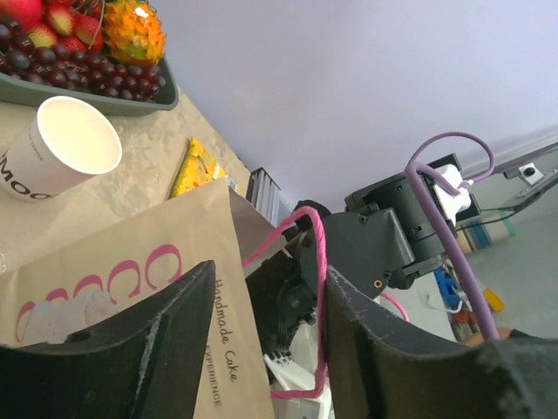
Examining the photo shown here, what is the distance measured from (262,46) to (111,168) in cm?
51.2

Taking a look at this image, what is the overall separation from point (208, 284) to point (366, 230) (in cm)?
10.7

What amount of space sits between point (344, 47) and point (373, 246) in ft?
2.165

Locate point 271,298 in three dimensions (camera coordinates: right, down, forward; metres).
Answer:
(-0.010, 0.066, 0.261)

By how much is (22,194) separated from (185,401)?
0.383m

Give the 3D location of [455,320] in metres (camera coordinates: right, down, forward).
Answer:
(1.300, 0.824, 2.562)

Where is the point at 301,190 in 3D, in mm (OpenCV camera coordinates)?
(50, -65, 1035)

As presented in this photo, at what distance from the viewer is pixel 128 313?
0.285 ft

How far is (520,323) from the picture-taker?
2.501 m

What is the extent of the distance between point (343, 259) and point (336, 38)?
0.667 metres

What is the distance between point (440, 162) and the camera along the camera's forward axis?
46.5 centimetres

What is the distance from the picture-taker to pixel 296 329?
0.273 m

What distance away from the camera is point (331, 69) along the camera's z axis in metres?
0.770

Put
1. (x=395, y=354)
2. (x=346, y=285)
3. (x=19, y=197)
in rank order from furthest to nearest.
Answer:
(x=19, y=197), (x=346, y=285), (x=395, y=354)

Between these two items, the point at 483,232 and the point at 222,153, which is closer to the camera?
the point at 222,153

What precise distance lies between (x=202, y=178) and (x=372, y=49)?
46.0cm

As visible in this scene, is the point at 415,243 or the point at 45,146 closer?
the point at 415,243

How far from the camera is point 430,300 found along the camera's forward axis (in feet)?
8.820

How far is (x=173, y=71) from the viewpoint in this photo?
0.786m

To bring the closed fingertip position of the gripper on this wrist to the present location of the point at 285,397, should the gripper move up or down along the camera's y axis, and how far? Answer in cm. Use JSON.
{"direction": "down", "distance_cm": 10.2}

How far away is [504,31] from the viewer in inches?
27.35

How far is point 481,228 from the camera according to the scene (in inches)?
113.24

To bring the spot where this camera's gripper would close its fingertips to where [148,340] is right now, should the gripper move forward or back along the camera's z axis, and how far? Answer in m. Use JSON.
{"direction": "back", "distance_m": 0.077}

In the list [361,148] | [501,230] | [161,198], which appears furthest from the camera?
[501,230]

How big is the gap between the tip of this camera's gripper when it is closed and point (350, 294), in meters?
0.054

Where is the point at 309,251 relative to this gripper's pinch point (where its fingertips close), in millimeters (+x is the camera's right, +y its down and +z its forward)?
(22, -2, 48)
